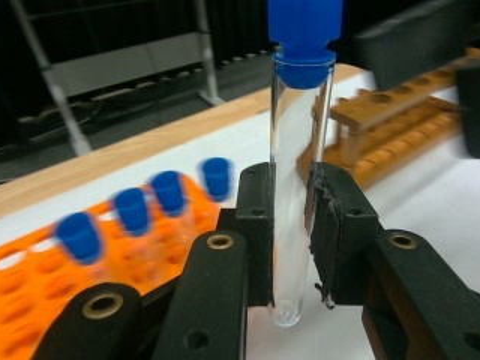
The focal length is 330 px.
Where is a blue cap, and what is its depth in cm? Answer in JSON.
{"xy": [129, 201], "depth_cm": 14.4}
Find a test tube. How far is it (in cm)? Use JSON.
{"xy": [303, 33], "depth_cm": 5.7}
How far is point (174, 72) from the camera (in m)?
2.211
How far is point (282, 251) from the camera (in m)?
0.087
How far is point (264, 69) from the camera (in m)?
2.340
